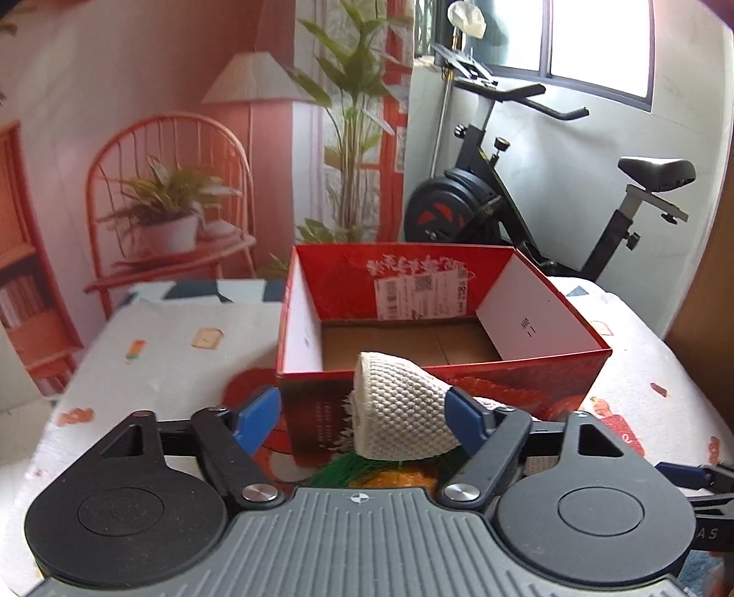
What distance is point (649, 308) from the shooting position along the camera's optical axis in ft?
3.01

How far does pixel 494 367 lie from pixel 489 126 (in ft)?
4.49

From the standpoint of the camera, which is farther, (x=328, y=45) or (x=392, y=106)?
(x=392, y=106)

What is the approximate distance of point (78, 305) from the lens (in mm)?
623

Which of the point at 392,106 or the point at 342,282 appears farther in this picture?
the point at 392,106

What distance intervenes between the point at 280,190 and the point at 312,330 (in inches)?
22.34

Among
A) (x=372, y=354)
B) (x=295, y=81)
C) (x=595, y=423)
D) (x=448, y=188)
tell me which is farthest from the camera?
(x=448, y=188)

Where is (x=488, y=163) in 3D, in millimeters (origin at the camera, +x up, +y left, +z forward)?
(505, -440, 1047)

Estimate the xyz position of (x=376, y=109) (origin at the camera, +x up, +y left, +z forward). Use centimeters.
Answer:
(57.0, -4.6, 86.0)

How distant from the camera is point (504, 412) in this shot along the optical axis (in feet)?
0.32

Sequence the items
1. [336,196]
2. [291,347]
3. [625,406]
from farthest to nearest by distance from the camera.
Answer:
[336,196]
[625,406]
[291,347]

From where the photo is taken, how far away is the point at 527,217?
1.26 meters

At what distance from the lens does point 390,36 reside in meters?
0.74

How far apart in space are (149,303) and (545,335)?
614 mm

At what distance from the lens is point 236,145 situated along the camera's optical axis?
707 mm

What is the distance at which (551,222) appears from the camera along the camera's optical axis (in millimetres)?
1175

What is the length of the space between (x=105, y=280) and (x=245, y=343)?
1.661ft

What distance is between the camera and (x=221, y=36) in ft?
1.74

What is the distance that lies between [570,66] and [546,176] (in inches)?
21.36

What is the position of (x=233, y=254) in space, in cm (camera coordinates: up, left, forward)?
(14.5, 33.2, 84.9)

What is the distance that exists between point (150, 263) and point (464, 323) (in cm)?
71.1

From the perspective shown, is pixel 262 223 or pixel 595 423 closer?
pixel 595 423

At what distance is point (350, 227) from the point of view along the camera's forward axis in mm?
1020
